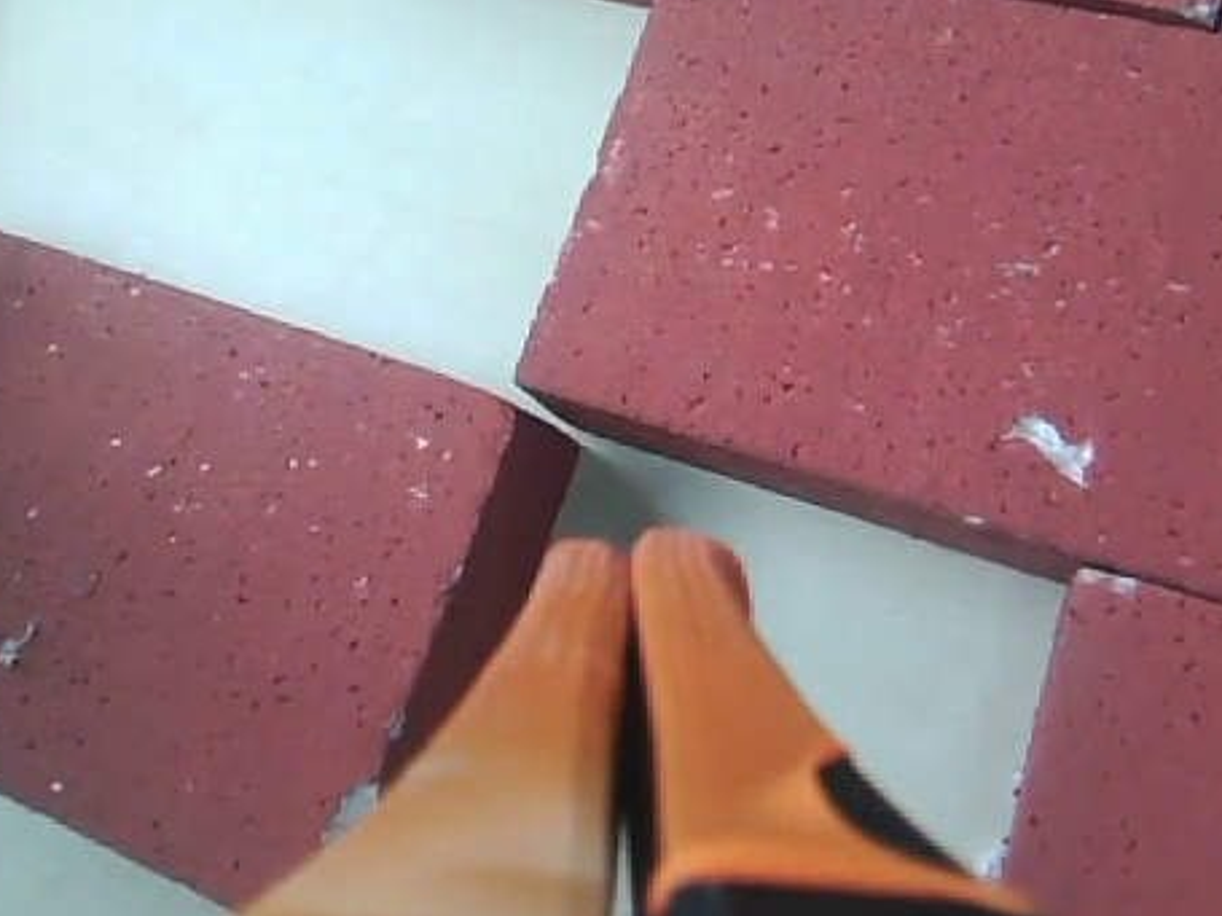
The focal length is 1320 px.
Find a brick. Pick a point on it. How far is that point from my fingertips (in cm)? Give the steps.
Where the fingertips would meet: pixel (637, 638), depth ≈ 12.0 cm
Brick: pixel (143, 549), depth ≈ 30.6 cm
Ahead = object depth - fingertip depth = 30.6 - 12.0 = 18.6 cm
Right of the fingertips ≈ -11.4 cm
Down from the fingertips ≈ 2.8 cm
Straight-line distance = sqrt(ahead^2 + right^2 + down^2) = sqrt(18.6^2 + (-11.4)^2 + 2.8^2) = 22.0 cm
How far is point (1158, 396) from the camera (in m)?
0.267
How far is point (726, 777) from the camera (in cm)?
7.8
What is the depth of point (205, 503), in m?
0.306
